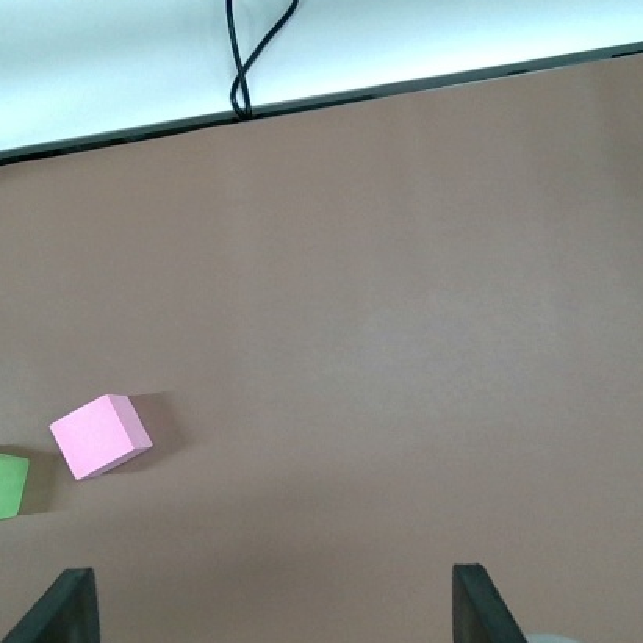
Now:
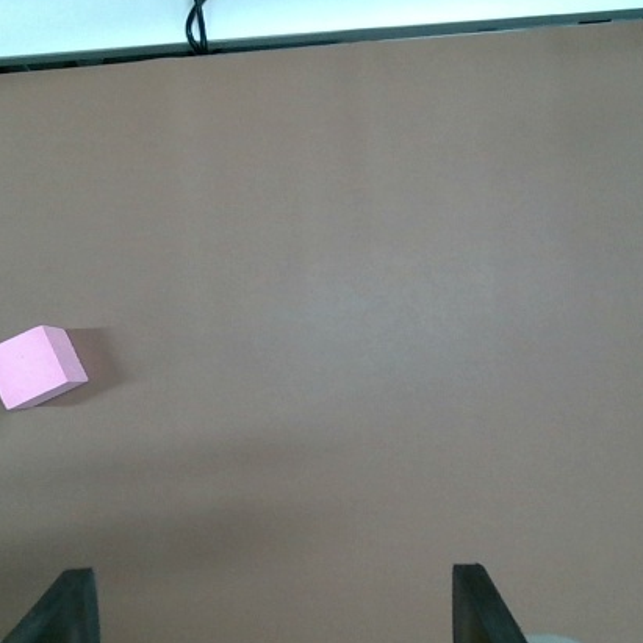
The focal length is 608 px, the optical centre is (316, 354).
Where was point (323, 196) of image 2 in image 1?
[374, 247]
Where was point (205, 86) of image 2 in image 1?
[252, 150]
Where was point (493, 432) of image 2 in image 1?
[569, 476]
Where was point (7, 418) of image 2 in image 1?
[76, 488]
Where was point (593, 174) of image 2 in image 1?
out of view
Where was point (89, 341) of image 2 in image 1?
[153, 407]
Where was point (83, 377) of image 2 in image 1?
[148, 443]
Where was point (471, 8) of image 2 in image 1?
[508, 52]
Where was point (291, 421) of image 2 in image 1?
[358, 476]
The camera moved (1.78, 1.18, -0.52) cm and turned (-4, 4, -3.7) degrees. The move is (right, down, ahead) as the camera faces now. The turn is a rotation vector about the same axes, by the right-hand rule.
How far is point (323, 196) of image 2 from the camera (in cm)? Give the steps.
Same point in image 1: (374, 247)
Lens distortion: small
With the camera's turn undone = (374, 247) rotated by (4, -4, 3.7) degrees = (340, 206)
Parallax in x = 340 - 323 = 17 px
Pixels from centre = 340 - 316 = 24 px
Depth = (focal length * move right - pixels from centre * move ahead) / parallax = (608 * 1.78 - 24 * (-0.52)) / 17 = (1082.24 - (-12.48)) / 17 = 1094.72 / 17 = 64.4 cm
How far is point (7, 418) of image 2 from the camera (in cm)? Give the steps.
Same point in image 1: (76, 488)
Lens distortion: small
With the camera's turn undone = (76, 488) rotated by (4, -4, 3.7) degrees = (22, 430)
Parallax in x = 22 - 7 = 15 px
Pixels from centre = 22 - 316 = -294 px
Depth = (focal length * move right - pixels from centre * move ahead) / parallax = (608 * 1.78 - (-294) * (-0.52)) / 15 = (1082.24 - 152.88) / 15 = 929.36 / 15 = 62.0 cm
